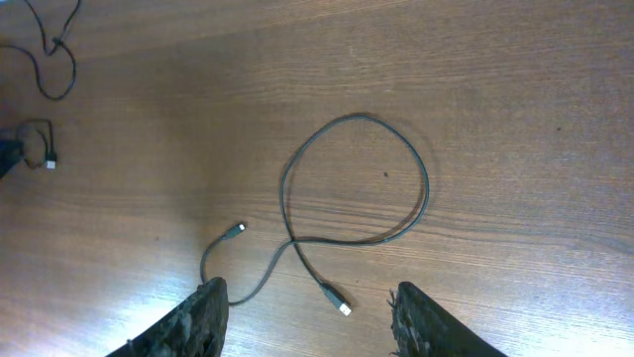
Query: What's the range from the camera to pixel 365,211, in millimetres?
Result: 394 millimetres
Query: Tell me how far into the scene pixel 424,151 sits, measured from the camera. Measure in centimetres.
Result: 36.9 centimetres
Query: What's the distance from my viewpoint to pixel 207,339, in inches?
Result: 3.1 inches
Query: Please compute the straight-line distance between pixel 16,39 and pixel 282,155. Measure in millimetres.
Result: 651 millimetres
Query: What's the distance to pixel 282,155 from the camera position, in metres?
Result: 0.434 metres
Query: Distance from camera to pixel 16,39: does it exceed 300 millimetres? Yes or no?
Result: Yes
